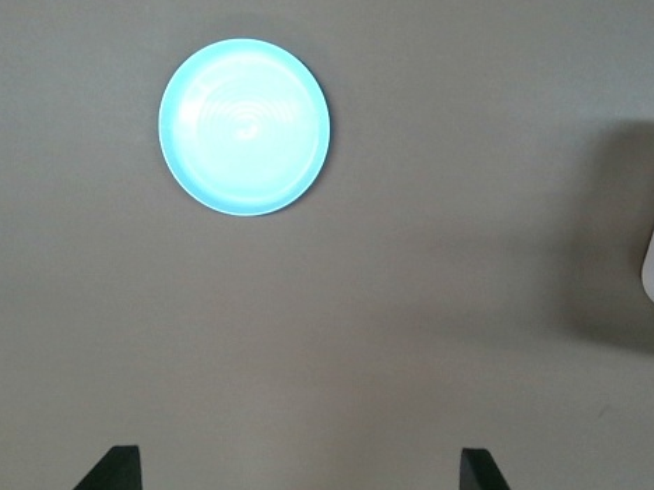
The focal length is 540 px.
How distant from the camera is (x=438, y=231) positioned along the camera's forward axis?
0.615m

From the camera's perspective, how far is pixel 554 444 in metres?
0.650

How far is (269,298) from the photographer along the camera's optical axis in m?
0.636

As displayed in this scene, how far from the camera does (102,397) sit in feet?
2.183

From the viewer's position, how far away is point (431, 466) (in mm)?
662

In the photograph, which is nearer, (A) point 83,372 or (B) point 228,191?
(B) point 228,191

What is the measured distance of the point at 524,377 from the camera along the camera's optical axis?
0.638m

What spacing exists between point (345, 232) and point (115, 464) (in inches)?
19.49

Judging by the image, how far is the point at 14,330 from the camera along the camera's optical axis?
0.656 metres

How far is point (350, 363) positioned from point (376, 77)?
328 millimetres

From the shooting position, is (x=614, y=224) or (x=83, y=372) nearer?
(x=614, y=224)

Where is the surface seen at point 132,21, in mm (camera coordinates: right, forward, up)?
(-209, 593, 239)

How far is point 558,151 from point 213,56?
1.267 feet

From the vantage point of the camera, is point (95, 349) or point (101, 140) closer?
point (101, 140)

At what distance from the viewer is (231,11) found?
58.7 centimetres

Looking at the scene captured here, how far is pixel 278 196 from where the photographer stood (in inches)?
23.84

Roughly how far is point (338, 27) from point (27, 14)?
33.6 centimetres

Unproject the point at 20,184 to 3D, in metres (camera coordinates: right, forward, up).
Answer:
(-0.352, 0.627, 0.069)

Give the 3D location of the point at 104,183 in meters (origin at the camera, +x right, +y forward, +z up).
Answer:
(-0.254, 0.623, 0.069)

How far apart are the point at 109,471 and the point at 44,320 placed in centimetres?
59.8

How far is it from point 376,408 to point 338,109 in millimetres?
355
